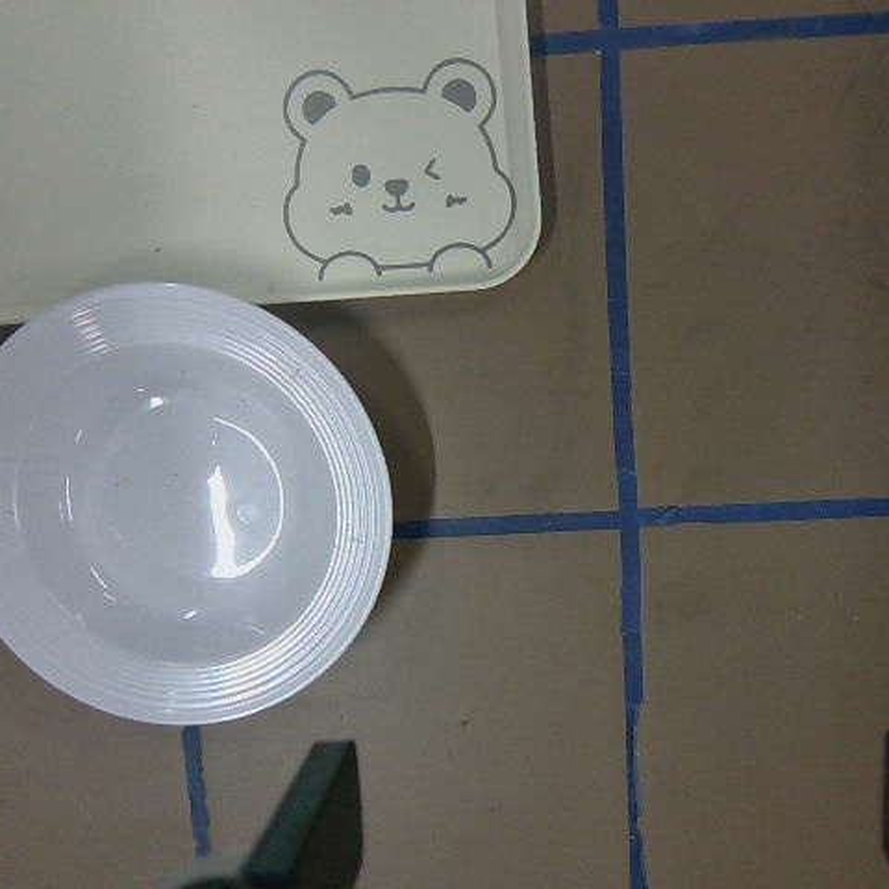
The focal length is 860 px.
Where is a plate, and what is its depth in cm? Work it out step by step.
Location: (175, 499)
Opposite edges: (173, 286), (173, 723)
Size in the image = 723 - 286 = 437 px
True size: about 22.2 cm
Distance from the camera = focal length * true size / size in the image = 860 * 22.2 / 437 = 43.7 cm
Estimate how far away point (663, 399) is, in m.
0.44
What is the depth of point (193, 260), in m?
0.43
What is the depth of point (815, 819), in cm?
47.5
